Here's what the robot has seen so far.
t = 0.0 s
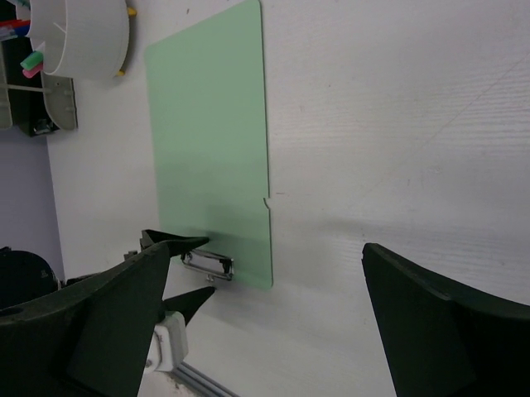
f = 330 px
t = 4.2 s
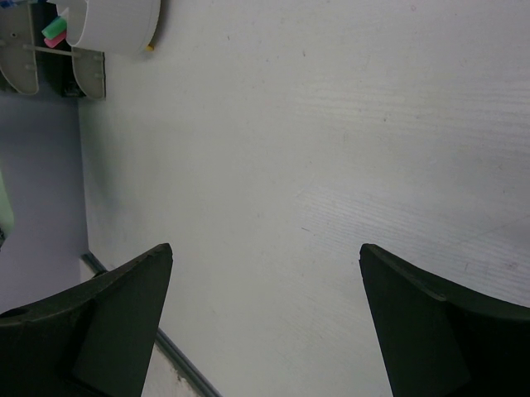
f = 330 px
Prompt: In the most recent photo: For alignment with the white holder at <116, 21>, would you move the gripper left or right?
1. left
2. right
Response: 1

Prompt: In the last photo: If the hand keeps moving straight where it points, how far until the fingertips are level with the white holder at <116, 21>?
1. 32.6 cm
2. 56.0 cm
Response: 1

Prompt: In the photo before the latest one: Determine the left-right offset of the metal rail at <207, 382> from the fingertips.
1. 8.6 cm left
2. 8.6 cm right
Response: 1

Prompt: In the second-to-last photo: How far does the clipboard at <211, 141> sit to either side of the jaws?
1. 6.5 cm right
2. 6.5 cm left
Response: 2

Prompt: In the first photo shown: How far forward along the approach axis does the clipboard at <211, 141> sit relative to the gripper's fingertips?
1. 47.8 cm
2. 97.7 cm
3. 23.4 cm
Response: 3

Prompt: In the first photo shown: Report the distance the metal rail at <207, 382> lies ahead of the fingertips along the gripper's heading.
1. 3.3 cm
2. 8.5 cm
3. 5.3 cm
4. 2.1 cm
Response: 1

